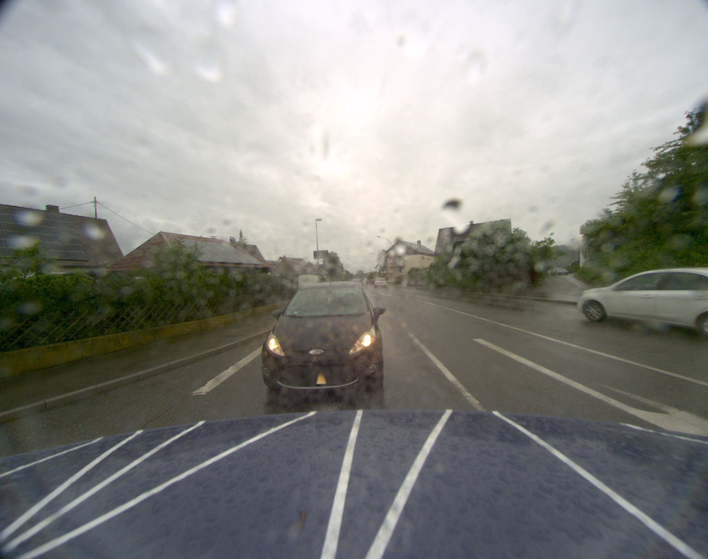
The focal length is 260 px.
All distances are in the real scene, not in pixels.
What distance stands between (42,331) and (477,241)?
2243 cm

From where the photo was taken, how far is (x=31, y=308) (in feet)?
16.2

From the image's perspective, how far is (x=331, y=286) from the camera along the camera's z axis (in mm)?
38767

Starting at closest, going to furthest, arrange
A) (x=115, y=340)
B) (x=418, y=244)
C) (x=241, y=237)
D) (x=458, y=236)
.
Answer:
(x=115, y=340) → (x=458, y=236) → (x=241, y=237) → (x=418, y=244)

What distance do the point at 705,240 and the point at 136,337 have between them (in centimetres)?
2225

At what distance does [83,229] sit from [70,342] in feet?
87.2

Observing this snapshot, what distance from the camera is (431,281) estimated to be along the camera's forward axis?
102 ft

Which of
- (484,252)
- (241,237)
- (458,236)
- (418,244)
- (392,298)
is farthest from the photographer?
(418,244)

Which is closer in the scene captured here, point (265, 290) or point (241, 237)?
point (265, 290)

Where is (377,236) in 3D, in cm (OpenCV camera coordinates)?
(483, -870, 5309)

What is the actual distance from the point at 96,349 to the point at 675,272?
20221 mm

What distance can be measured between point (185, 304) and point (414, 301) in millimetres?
12737

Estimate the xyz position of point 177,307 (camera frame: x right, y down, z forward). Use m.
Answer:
(-4.91, 0.79, 7.54)

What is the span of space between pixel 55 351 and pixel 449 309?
12.4m

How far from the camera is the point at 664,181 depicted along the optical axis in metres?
12.0

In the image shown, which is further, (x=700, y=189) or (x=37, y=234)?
(x=37, y=234)

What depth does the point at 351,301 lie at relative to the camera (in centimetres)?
542

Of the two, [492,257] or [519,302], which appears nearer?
[519,302]

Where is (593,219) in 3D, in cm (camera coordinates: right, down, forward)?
(2286, -574, 2447)

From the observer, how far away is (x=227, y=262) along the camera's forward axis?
58.8 feet

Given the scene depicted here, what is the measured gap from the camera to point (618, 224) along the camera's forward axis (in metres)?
19.7

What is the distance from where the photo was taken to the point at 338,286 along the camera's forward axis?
4460 centimetres

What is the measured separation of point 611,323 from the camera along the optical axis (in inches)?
304
